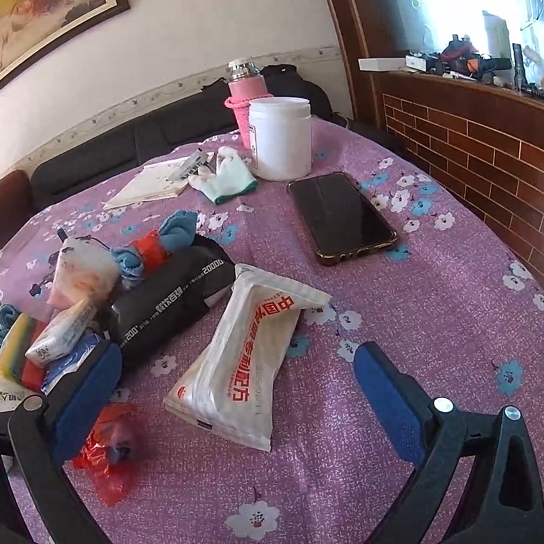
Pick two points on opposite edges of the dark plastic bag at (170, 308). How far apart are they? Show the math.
Physical size ≈ 4.9 cm
Edge pixels: (146, 279), (187, 328)
Apparent size = √((187 - 146)² + (328 - 279)²) = 64 px
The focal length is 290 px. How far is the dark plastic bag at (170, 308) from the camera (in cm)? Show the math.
Distance = focal length · physical size / apparent size = 290 · 4.9 / 64 = 22.2 cm
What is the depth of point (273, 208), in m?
0.324
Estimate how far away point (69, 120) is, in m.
1.473
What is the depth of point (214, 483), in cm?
12.0
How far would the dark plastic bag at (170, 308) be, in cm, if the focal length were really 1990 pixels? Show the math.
Distance = focal length · physical size / apparent size = 1990 · 4.9 / 64 = 152.4 cm
